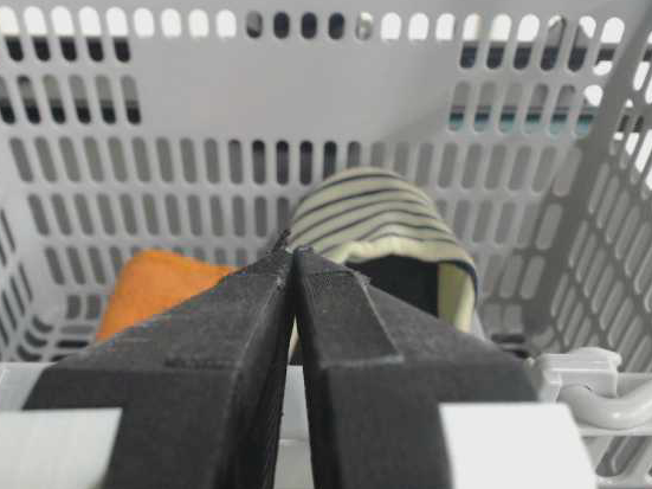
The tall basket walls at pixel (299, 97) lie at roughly 446mm from the camera.
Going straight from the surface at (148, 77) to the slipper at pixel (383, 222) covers 160mm.
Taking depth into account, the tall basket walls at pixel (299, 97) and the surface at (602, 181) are 200mm apart.
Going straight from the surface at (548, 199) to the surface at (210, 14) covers 259mm.
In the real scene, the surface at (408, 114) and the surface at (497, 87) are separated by 55mm, point to point.
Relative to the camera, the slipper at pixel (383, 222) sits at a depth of 418mm.
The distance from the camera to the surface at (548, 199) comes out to 516mm.
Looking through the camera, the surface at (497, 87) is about 451mm away.
